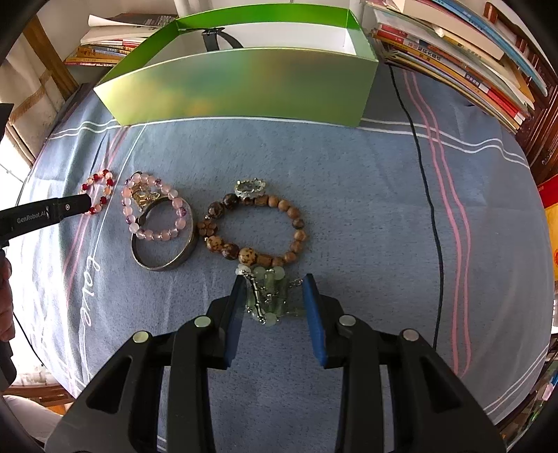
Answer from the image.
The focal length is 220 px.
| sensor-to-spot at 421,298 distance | 120 mm. |
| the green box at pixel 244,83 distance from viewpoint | 146 mm. |
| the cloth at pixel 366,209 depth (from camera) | 146 mm. |
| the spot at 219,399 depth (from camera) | 106 mm. |
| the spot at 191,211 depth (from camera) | 144 mm. |
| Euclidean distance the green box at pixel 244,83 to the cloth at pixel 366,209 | 138 mm. |
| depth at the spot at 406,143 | 164 mm. |
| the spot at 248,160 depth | 166 mm. |
